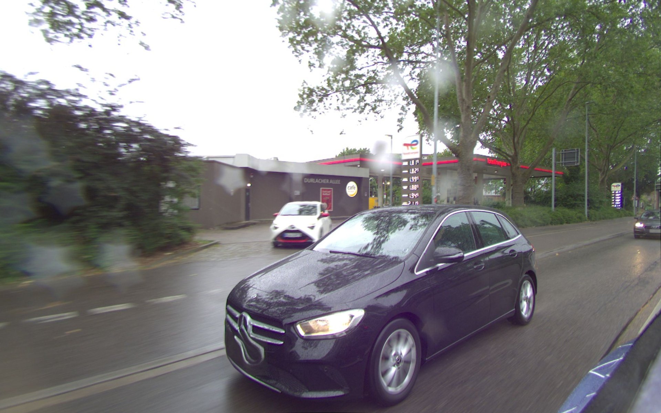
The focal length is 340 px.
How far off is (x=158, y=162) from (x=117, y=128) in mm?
1234

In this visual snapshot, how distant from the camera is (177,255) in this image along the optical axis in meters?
8.72

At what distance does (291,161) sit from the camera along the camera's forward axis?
995 inches

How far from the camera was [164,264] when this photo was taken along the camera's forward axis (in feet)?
25.0

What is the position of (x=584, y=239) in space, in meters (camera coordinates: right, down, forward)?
(10.52, 1.45, 13.91)

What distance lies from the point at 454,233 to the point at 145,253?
7649 mm

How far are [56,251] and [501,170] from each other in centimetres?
4143

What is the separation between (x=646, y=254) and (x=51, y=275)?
15.5m

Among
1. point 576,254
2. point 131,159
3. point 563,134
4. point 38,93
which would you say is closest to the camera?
point 38,93

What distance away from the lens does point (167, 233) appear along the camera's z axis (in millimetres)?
9212

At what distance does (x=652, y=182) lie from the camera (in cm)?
6772

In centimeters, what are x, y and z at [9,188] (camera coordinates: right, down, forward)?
(-616, -27, 665)

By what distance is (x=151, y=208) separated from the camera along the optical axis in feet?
29.8

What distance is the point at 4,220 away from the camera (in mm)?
6699

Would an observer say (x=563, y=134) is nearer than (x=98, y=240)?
No

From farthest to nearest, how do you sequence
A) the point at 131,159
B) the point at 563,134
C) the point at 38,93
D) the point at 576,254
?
the point at 563,134, the point at 576,254, the point at 131,159, the point at 38,93

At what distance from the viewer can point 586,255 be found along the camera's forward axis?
10.5 meters

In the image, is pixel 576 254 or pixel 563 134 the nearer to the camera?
pixel 576 254

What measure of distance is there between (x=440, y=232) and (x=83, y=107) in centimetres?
796

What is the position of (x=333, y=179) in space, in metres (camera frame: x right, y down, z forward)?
(0.60, -1.81, 28.36)

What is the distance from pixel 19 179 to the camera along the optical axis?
6.91m

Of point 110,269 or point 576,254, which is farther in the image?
point 576,254

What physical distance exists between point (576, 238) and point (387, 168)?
2346cm
